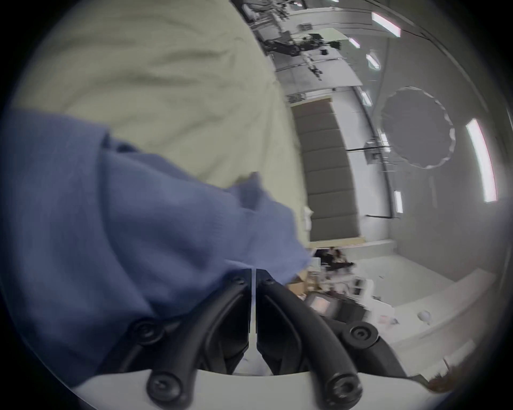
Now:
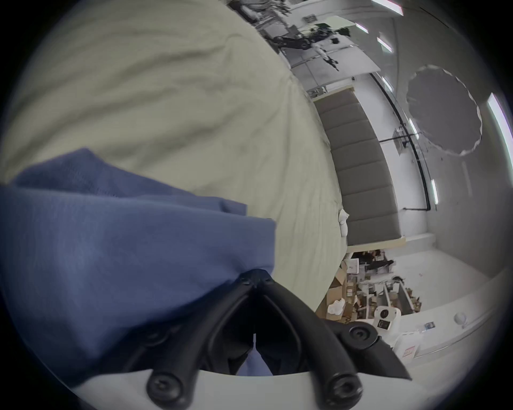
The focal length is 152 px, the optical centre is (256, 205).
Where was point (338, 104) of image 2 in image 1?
[313, 112]
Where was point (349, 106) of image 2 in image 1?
[324, 115]
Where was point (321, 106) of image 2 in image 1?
[297, 111]
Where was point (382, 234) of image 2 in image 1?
[343, 233]
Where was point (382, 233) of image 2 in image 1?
[342, 232]
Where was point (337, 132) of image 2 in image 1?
[309, 137]
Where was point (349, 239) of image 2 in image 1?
[312, 234]
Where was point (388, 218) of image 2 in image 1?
[348, 218]
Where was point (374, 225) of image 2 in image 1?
[335, 224]
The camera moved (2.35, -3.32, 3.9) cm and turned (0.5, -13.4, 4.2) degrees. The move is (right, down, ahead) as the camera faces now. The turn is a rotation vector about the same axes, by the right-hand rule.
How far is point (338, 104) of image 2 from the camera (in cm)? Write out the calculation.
In image 1: (313, 112)
Lens distortion: too large to triangulate
Depth by eye ≈ 86.2 cm
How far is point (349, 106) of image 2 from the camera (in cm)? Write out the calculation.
In image 1: (324, 115)
Lens distortion: too large to triangulate
Depth by eye ≈ 81.1 cm
